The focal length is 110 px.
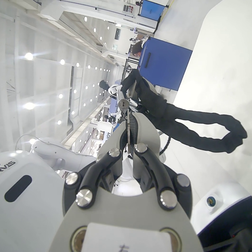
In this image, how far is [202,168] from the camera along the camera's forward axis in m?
0.879

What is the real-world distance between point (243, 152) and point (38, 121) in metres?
4.723

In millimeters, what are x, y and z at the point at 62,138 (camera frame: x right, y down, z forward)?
(-2746, 561, 4959)

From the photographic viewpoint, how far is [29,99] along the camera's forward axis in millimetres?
3268

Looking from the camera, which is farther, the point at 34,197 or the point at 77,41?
the point at 77,41

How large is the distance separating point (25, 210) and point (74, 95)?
5587 mm

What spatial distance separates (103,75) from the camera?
6.481m

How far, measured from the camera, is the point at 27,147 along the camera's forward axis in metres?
3.472

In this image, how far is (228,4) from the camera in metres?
0.380

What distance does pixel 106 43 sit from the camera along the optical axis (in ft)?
19.549

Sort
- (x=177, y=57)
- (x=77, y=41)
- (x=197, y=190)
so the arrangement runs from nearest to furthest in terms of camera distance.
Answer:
1. (x=197, y=190)
2. (x=177, y=57)
3. (x=77, y=41)

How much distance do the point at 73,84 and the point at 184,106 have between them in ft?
17.573

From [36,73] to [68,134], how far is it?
2.886 metres

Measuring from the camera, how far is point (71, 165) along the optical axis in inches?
19.09

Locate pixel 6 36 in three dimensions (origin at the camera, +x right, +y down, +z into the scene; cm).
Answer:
(-289.5, -215.4, 232.2)

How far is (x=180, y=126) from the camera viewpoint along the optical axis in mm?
212

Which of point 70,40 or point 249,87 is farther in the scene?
point 70,40
